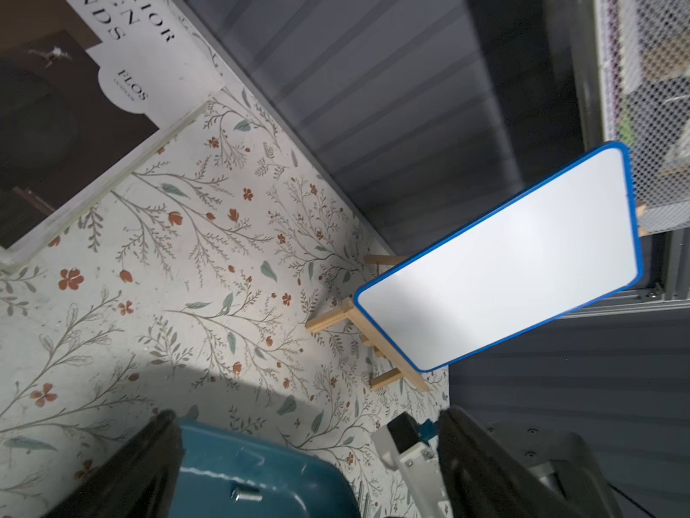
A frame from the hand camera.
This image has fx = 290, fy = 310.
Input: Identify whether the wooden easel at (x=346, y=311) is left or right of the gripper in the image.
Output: Right.
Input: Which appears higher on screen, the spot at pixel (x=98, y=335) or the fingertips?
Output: The spot at pixel (x=98, y=335).
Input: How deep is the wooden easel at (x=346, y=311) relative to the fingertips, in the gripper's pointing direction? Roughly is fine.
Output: 23 cm.
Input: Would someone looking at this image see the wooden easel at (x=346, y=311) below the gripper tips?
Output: No.
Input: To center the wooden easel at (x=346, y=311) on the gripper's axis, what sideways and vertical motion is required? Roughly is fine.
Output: Right: 5 cm / down: 13 cm.
